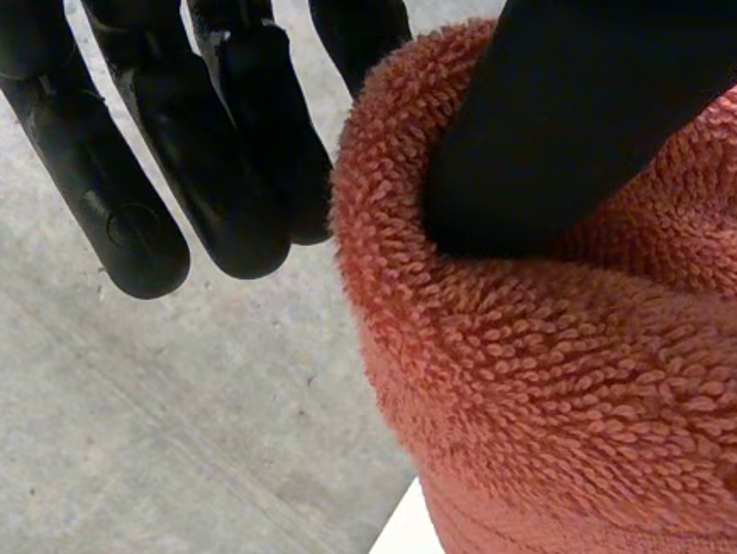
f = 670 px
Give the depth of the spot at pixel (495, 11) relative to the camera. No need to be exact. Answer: Close to 1.11 meters.
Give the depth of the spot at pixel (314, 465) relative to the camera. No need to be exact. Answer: Close to 0.74 meters.
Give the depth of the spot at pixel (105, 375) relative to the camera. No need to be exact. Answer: Close to 0.68 meters.
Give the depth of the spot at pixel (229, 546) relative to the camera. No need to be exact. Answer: Close to 0.67 meters.
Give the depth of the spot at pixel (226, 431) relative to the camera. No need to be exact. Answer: Close to 0.71 meters.
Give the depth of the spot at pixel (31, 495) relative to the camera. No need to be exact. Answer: Close to 0.61 meters.
